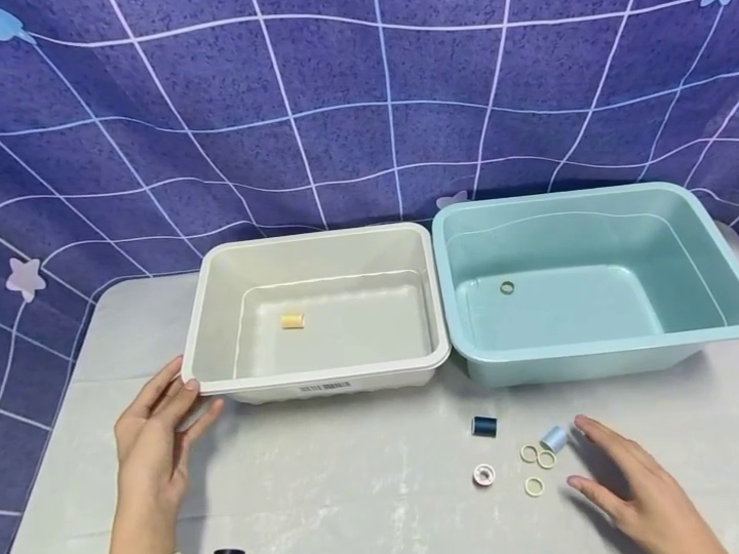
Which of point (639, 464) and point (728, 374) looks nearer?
point (639, 464)

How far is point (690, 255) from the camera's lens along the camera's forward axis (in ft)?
1.827

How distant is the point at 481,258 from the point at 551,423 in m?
0.253

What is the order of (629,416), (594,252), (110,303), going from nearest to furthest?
(629,416), (594,252), (110,303)

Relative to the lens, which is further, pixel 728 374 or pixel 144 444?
pixel 728 374

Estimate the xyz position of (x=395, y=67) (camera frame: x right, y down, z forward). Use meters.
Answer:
(0.025, -0.220, 0.447)

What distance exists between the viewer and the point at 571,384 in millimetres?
625

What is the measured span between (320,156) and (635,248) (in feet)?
1.511

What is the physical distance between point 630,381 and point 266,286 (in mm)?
504

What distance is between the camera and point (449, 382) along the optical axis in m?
0.645

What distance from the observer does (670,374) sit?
61.1 centimetres

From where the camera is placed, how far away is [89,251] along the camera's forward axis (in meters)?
0.740

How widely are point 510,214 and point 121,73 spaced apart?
46.8 cm

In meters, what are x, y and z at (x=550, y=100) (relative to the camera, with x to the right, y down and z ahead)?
(0.179, -0.193, 0.459)

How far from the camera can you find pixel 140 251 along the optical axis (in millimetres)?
746

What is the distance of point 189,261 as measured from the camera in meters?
0.760

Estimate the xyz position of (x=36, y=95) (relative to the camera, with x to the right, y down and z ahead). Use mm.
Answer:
(-317, -193, 478)

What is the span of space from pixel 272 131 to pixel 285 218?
18.5 cm

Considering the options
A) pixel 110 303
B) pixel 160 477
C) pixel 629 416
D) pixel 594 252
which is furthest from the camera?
pixel 110 303

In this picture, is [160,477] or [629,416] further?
[629,416]

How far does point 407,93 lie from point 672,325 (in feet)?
1.583

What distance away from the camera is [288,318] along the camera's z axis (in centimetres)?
71.0

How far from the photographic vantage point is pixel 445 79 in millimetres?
451
